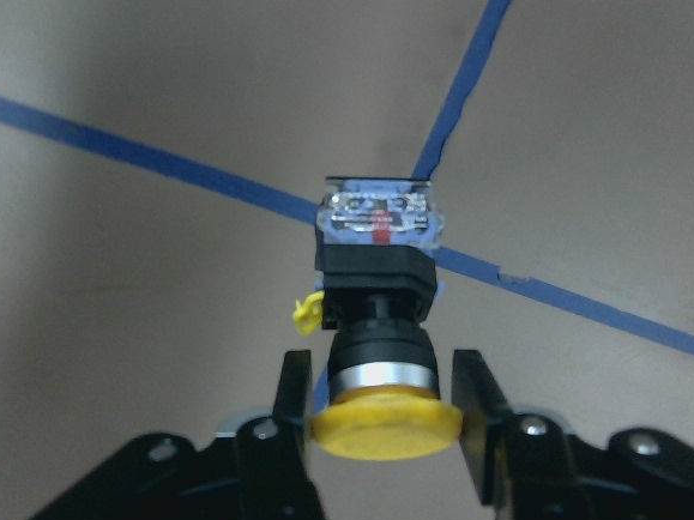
How far would I have to move to get from the point at (326,32) to the point at (487,76) in a straight line? Use inches. Roughly is fine.
Answer:
3
Straight-line distance, the point at (356,10) to the point at (458,245)? Use inches. Roughly is fine.
Answer:
4
Determine whether the point at (356,10) is positioned at a distance of less than 6.1 inches from the camera.
Answer:
Nope.
How far does the point at (512,60) lie from the point of view of this shot? Use inches. Roughly is fine.
Answer:
9
At what distance from the camera does the point at (169,454) appear? Use inches. Roughly is fine.
Answer:
4
How far away does the point at (487,76) sit from the point where this was shot? Use inches. Roughly is fine.
Answer:
9
For this image, determine the depth of the point at (326,32). Use inches. Roughly is fine.
Answer:
9
